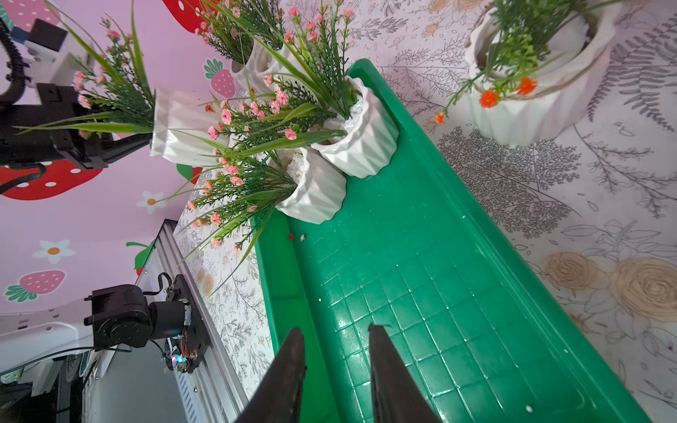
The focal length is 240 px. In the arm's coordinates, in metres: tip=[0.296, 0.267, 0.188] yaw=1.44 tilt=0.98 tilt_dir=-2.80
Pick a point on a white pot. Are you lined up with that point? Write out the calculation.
White pot: pixel (360, 154)
Spot straight below the gripper: (436, 321)
Gap right in the image: about -0.045 m
Gap up in the image: about 0.161 m
Image right, in the arm's axes = (cos(yaw), sin(yaw)) = (cos(1.44), sin(1.44)) = (0.130, 0.991)
Image up, in the arm's axes = (-sin(yaw), cos(yaw)) = (-0.991, 0.130)
Move = gap right * image right + gap up * image up = -0.045 * (0.130, 0.991) + 0.161 * (-0.991, 0.130) = (-0.165, -0.024) m
Goal = tip + move = (0.296, 0.267) + (-0.165, -0.024) = (0.131, 0.243) m
Length of the move = sqrt((-0.165)^2 + (-0.024)^2) = 0.167 m
Lined up (within 0.02 m)? 0.167 >= 0.02, so no
